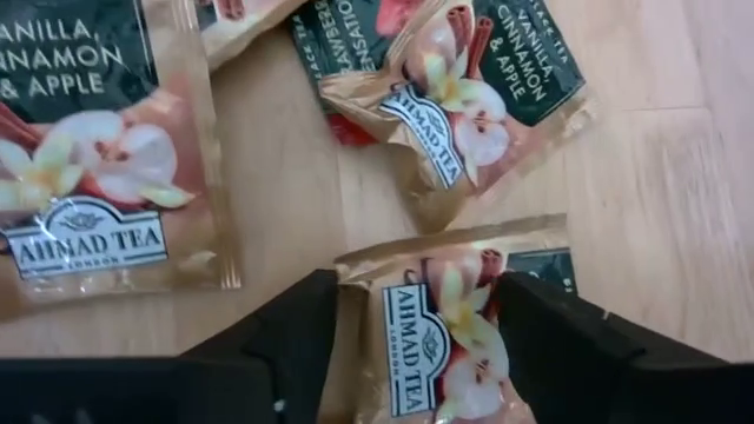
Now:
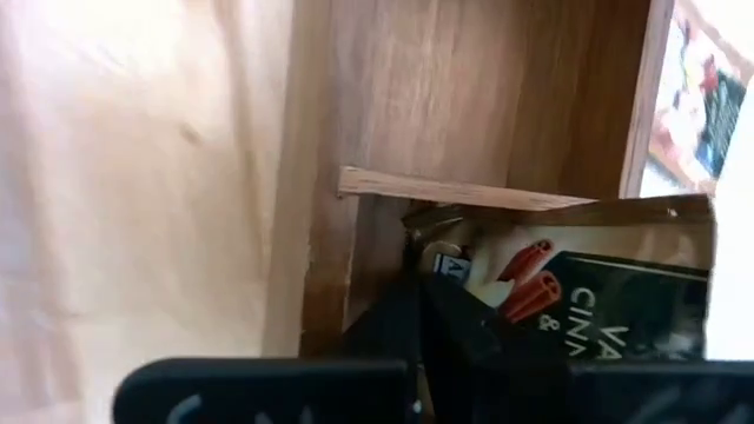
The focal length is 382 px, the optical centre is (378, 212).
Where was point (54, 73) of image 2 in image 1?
out of view
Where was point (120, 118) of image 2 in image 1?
out of view
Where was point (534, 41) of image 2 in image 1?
out of view
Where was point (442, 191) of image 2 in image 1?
out of view
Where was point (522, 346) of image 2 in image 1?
on the gripper
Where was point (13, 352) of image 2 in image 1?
out of view
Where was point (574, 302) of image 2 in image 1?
moved
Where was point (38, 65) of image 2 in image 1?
out of view
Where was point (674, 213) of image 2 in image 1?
moved
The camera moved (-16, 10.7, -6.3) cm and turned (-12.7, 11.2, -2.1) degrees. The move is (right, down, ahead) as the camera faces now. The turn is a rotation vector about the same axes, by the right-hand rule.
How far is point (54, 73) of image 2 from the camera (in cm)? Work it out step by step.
Match in image 1: out of view, so can't triangulate
Depth ≈ 8.6 cm
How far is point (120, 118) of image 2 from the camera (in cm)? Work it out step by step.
Match in image 1: out of view, so can't triangulate
Depth ≈ 9.2 cm
